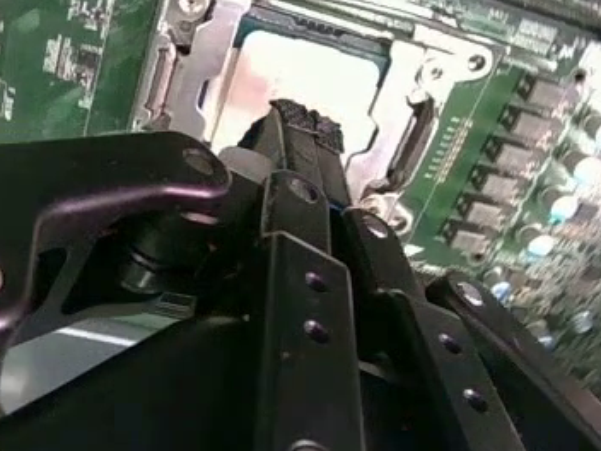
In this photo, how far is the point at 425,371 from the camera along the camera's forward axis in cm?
9.0

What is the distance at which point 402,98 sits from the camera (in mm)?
190

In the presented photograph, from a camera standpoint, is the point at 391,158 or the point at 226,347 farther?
the point at 391,158

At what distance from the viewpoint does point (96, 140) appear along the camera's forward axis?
0.324ft

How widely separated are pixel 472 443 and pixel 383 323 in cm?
2.8

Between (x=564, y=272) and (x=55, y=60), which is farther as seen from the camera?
(x=564, y=272)

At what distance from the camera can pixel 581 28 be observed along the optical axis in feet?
0.620

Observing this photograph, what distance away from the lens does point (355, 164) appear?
0.203 meters

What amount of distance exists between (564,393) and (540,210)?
4.95 inches

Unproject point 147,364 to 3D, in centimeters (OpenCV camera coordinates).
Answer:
(-1.7, 1.5, 7.5)

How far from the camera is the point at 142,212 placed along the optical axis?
3.96 inches

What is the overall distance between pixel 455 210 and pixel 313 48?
75 millimetres

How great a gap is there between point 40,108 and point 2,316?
0.135 m

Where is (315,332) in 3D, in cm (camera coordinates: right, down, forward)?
(0.2, 1.3, 8.5)

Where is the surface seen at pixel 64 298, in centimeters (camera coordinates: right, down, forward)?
(-3.4, 1.1, 9.7)

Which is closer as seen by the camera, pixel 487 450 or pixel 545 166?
pixel 487 450

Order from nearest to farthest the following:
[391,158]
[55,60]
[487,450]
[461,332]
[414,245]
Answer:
1. [487,450]
2. [461,332]
3. [55,60]
4. [391,158]
5. [414,245]

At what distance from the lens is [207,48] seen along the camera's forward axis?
0.573 feet

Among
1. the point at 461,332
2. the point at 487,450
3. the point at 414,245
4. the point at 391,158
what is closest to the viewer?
the point at 487,450

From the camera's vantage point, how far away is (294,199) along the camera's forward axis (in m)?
0.119

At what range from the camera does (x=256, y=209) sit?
116 millimetres

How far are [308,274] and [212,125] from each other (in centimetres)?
10.2

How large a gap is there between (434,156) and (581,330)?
9.4cm
